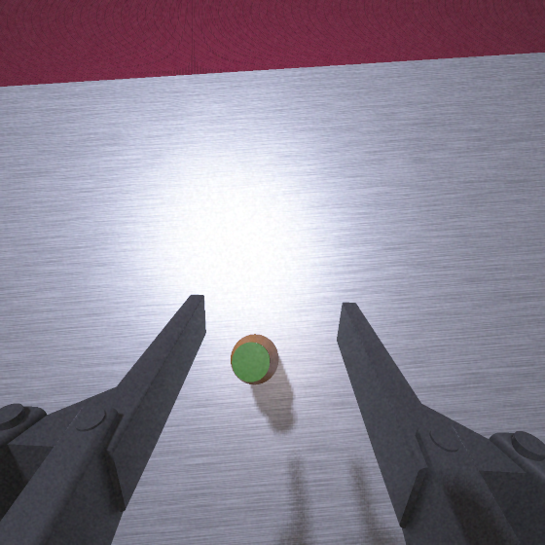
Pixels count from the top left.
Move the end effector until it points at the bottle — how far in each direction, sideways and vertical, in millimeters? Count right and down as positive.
(-16, 86)
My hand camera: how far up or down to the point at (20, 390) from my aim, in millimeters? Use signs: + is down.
207
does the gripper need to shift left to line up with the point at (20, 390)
Yes
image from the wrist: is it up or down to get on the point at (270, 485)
down
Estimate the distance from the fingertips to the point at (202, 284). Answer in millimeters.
287
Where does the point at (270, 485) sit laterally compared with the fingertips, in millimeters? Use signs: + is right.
-6
